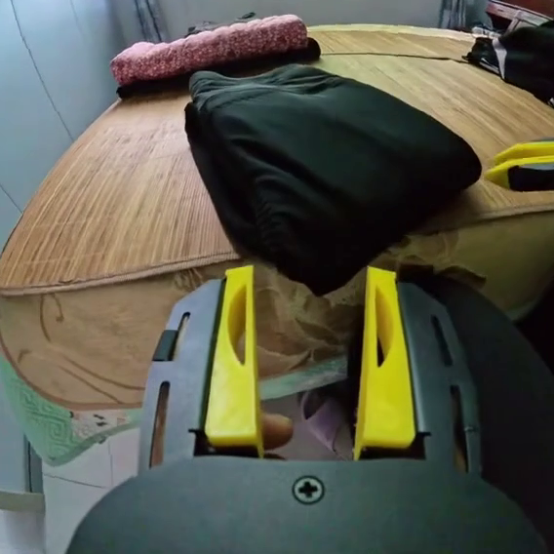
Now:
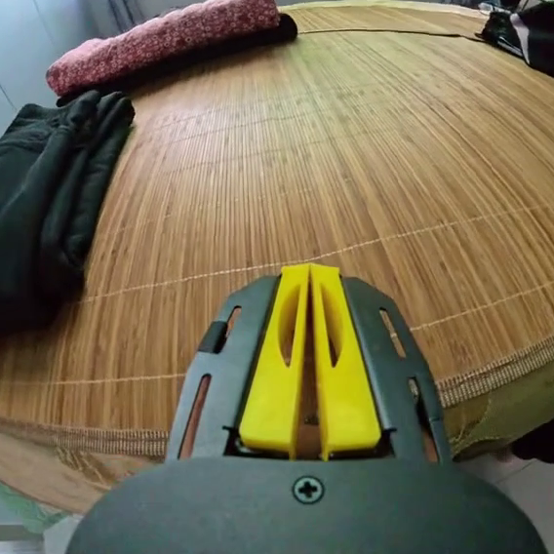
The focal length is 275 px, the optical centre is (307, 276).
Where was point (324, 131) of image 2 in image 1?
hidden
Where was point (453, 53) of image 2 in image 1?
[442, 73]
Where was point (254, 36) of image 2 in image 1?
[286, 55]
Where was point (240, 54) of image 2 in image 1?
[276, 68]
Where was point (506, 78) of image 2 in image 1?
[484, 93]
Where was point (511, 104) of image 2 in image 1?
[478, 108]
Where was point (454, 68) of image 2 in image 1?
[438, 85]
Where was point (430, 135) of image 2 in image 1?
hidden
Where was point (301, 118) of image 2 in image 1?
hidden
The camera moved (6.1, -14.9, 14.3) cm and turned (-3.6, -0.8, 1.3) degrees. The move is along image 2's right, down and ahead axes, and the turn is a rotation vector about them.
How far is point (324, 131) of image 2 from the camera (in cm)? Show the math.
Match in image 1: hidden, so can't triangulate
Depth ~ 29.2 cm
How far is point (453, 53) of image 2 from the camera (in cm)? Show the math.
Match in image 1: (442, 73)
Lens distortion: too large to triangulate
Depth ~ 46.4 cm
